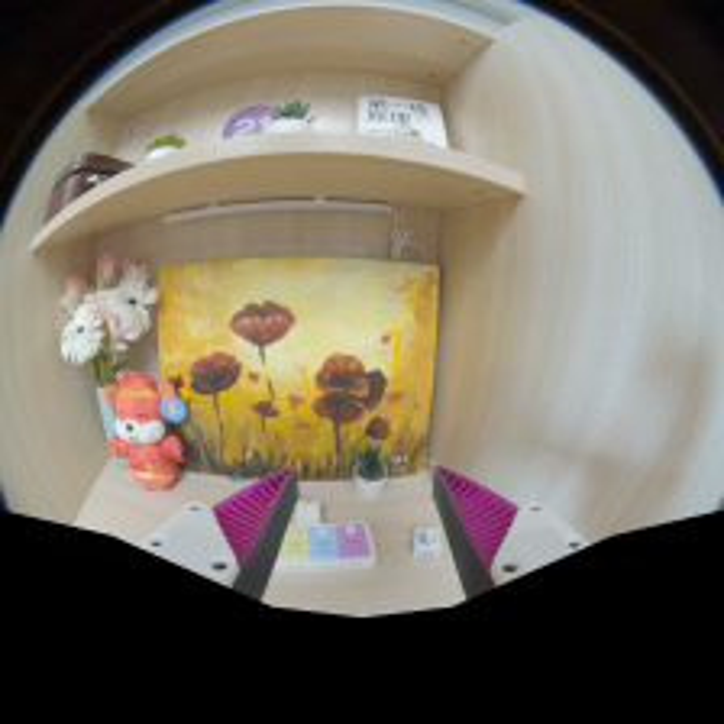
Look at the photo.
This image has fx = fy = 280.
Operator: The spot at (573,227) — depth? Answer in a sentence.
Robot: The distance from the camera to the spot at (573,227) is 17.4cm.
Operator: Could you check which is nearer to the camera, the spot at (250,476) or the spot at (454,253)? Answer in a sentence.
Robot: Comparing the spot at (250,476) and the spot at (454,253), the smaller distance from the camera belongs to the spot at (454,253).
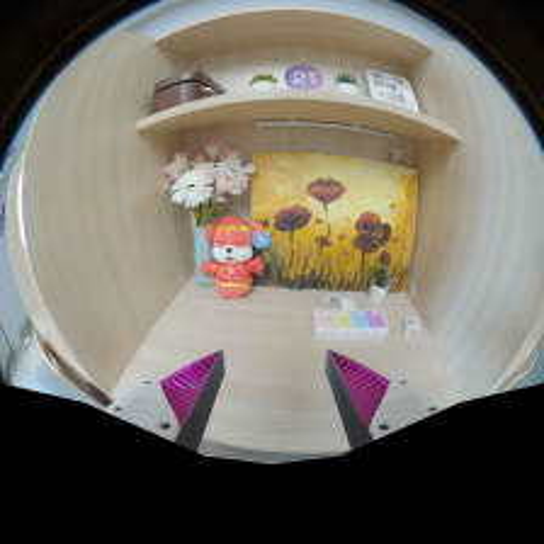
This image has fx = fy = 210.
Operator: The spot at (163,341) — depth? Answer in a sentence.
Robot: The distance from the camera to the spot at (163,341) is 46.1cm.
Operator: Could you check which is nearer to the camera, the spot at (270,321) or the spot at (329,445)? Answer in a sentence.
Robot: Comparing the spot at (270,321) and the spot at (329,445), the smaller distance from the camera belongs to the spot at (329,445).
